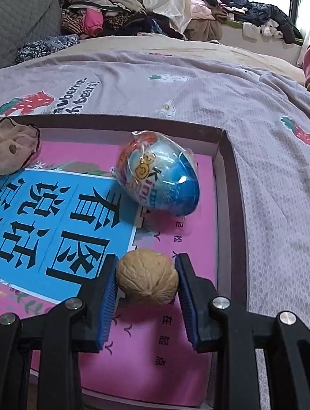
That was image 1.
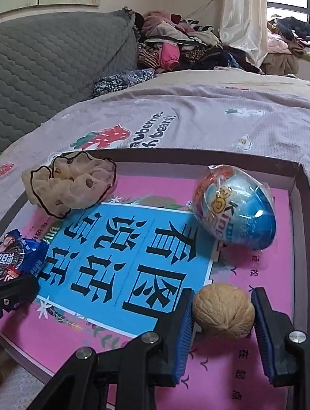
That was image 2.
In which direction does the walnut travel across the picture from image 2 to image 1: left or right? left
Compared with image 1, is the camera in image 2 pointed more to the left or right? left
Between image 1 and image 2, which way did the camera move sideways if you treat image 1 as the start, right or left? left
